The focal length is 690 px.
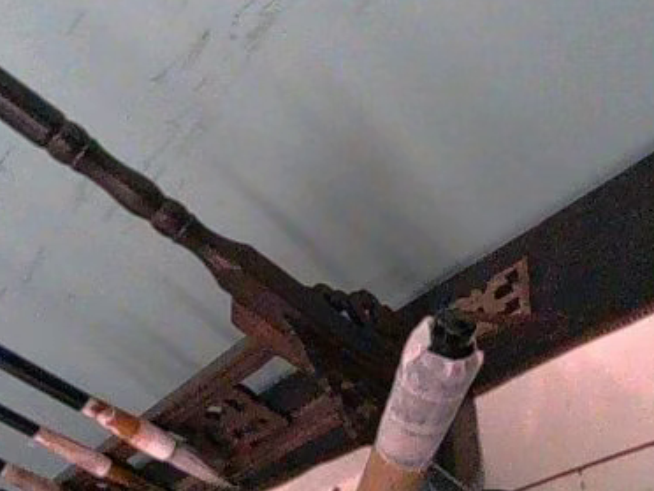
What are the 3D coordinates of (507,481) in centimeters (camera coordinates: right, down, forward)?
(7.2, 9.4, 27.0)

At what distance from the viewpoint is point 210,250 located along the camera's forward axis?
0.790 feet

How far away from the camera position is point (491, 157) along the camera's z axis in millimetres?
342

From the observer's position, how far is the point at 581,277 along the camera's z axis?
30.9 cm

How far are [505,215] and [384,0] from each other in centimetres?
13.0

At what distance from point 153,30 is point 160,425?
177mm

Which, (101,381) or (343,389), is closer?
(343,389)

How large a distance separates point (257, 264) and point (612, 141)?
18.5 centimetres

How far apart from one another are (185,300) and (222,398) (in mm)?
152

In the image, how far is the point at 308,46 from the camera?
315 mm

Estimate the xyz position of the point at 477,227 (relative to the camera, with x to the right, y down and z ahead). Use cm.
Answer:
(8.0, -0.9, 37.2)

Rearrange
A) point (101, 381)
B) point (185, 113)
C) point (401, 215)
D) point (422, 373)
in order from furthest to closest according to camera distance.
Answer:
point (101, 381), point (401, 215), point (185, 113), point (422, 373)

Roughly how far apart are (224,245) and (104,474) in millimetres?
150

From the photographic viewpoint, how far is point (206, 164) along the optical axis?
0.363 meters

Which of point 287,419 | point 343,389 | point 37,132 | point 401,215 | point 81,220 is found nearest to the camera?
point 37,132

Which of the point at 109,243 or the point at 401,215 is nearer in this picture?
the point at 401,215

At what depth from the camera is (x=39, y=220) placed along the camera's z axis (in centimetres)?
40.1

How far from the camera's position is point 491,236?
37.5 centimetres

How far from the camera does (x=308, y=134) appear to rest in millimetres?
344

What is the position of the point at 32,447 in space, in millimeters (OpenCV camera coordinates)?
(-254, 174, 578)

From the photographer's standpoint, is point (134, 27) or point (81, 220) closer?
point (134, 27)

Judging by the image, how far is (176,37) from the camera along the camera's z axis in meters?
0.317

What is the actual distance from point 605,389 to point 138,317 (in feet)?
0.981
